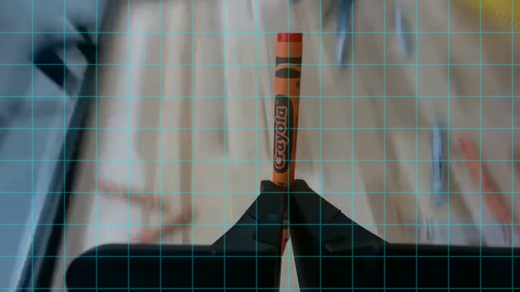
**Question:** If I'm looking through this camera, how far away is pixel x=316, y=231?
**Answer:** approx. 65 mm

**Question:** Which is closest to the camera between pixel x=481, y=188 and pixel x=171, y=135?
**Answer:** pixel x=481, y=188

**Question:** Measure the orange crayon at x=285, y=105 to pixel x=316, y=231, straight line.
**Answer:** approx. 44 mm

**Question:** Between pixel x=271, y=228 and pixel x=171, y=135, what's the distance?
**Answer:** approx. 283 mm

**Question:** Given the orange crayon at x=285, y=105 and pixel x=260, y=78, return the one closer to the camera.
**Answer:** the orange crayon at x=285, y=105

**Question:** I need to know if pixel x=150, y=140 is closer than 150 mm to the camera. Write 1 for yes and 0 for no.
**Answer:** 0

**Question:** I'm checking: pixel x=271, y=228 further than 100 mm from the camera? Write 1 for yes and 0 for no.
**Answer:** 0

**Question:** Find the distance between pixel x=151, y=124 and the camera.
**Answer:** approx. 335 mm

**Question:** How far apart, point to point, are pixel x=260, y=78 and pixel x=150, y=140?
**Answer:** approx. 162 mm

